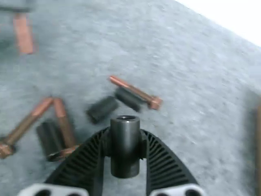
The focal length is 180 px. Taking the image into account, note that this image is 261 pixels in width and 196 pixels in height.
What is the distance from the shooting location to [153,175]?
8.6 centimetres

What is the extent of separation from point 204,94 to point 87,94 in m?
0.163

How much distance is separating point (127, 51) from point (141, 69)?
0.040 meters

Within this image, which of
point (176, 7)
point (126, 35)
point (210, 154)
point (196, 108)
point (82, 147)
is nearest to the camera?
point (82, 147)

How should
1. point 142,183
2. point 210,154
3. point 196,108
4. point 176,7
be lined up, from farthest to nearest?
1. point 176,7
2. point 196,108
3. point 210,154
4. point 142,183

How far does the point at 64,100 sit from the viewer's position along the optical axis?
8.20 inches

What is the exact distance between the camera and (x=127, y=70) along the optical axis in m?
0.257

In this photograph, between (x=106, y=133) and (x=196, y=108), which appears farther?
(x=196, y=108)

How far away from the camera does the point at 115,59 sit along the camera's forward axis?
26.6 centimetres

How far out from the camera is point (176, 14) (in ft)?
1.258

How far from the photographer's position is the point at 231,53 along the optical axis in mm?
343

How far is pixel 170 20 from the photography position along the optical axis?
1.194 feet

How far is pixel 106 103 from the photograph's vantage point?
20.4 cm

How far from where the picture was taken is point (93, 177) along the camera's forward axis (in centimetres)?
8.3

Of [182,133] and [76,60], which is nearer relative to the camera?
[182,133]

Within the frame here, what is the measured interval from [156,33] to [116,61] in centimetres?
11.0

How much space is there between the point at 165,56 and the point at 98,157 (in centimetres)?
23.4

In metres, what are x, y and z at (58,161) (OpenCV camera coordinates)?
(-0.071, 0.059, 0.171)

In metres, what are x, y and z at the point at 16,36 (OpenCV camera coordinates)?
(-0.160, -0.083, 0.249)

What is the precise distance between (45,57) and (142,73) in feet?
0.427

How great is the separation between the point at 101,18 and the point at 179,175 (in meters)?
0.300

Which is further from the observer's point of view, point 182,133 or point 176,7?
point 176,7

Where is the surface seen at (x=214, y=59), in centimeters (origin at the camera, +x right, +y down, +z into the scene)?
(13.7, -6.6, 32.0)
